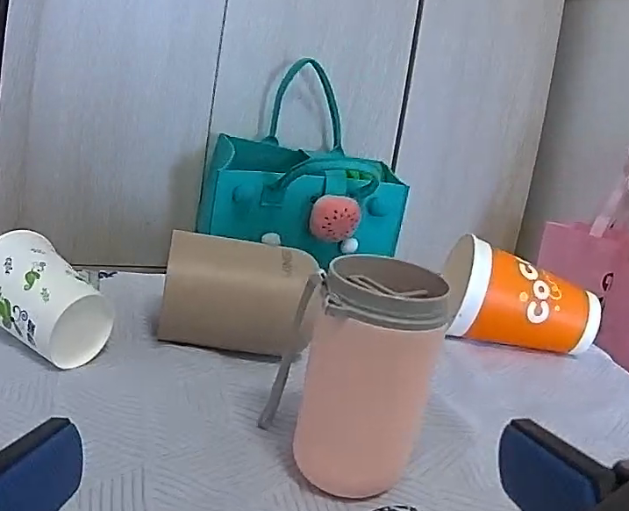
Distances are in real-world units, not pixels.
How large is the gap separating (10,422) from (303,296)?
181mm

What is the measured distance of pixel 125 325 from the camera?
0.444 metres

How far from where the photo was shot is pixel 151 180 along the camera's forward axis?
1028 mm

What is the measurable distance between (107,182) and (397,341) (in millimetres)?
825

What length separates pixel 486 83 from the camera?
120.3 centimetres

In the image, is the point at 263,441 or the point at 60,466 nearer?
the point at 60,466

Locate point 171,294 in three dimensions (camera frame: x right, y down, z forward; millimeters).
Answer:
(-89, 24, 403)

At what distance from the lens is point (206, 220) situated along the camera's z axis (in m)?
0.941

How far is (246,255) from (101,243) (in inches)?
26.59

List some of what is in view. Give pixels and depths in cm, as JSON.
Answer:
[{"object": "pink bag", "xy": [618, 292], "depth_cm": 98.9}, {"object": "teal bag", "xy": [303, 205], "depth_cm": 91.4}, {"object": "orange cup", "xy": [526, 301], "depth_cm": 51.4}, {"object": "brown cup", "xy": [228, 292], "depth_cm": 41.0}, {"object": "pink cup", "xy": [364, 385], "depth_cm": 28.7}, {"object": "pale patterned cloth", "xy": [145, 459], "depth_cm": 30.9}]

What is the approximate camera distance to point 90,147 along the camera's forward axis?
973 millimetres

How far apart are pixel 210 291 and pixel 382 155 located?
810 millimetres

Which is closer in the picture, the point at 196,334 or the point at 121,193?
the point at 196,334

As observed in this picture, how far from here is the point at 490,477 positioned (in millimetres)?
345

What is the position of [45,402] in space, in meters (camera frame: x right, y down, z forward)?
(-0.149, 0.081, 0.335)

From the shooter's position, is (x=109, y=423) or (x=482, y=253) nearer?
(x=109, y=423)

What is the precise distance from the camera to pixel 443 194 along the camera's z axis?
124.8 cm

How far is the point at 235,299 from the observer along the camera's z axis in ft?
1.352
